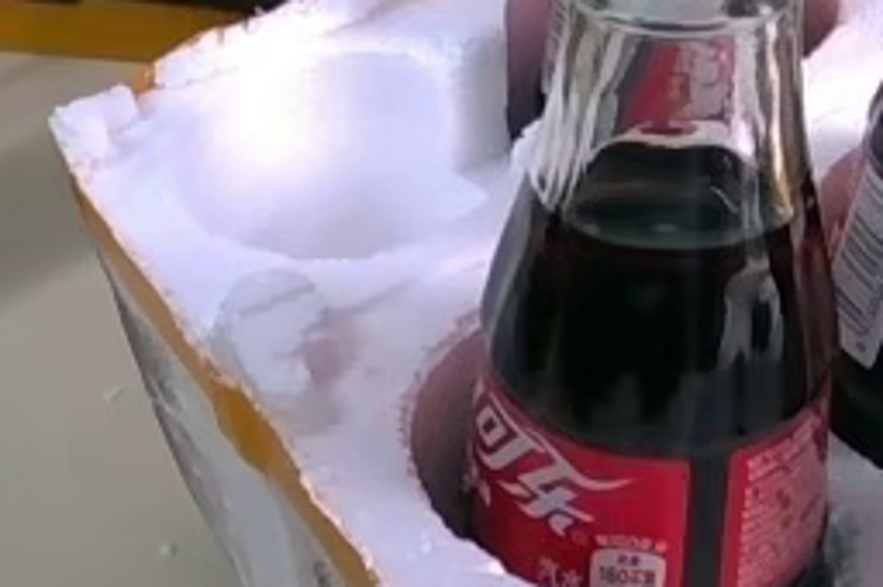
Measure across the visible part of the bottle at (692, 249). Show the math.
True span ≈ 4.1 cm
Edges: (497, 247), (822, 251)
Span in pixels = sqrt((822 - 497)^2 + (251 - 247)^2) = 325 px
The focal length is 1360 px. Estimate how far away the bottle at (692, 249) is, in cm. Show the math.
Depth = focal length * true span / span in pixels = 1360 * 4.1 / 325 = 17.2 cm
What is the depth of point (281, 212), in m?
0.28
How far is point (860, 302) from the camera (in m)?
0.22
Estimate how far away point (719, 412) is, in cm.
17.2
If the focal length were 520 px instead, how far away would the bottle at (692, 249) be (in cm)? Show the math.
Depth = focal length * true span / span in pixels = 520 * 4.1 / 325 = 6.6 cm
